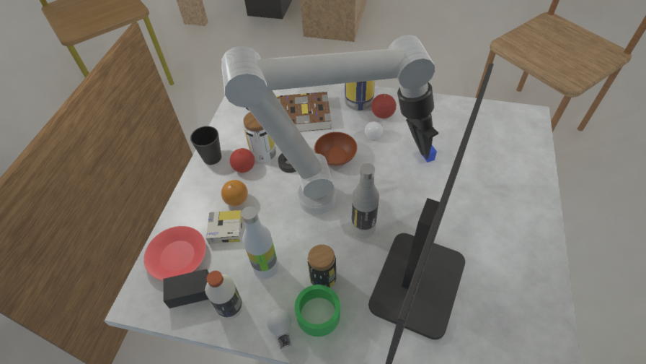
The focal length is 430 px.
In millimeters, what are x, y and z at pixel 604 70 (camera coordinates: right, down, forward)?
(1147, -454, 1768)

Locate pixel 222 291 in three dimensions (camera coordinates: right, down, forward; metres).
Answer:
(-0.199, 0.216, 0.858)

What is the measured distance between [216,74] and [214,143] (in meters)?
1.55

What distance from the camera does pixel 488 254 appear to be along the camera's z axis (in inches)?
40.08

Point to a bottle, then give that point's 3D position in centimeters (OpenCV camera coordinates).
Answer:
(365,204), at (9.2, 4.8, 94.4)

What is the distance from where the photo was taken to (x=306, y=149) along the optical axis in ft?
3.11

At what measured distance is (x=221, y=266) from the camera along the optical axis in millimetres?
1024

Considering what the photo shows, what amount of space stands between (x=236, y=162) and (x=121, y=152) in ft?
1.75

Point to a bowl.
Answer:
(336,148)

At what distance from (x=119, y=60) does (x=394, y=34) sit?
72.76 inches

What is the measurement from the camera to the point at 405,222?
1079 mm

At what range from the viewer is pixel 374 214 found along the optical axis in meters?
0.99

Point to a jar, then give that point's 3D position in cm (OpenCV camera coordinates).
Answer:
(258, 139), at (-16.9, -11.1, 113.7)

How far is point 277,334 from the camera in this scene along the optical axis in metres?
0.89

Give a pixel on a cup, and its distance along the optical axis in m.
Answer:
[205,138], 1.211 m

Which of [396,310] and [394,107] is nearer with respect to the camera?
[396,310]

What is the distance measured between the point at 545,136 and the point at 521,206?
27.2cm

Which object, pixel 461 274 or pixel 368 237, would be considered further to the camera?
pixel 368 237

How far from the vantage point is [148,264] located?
1014 millimetres

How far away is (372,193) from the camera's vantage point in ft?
3.06
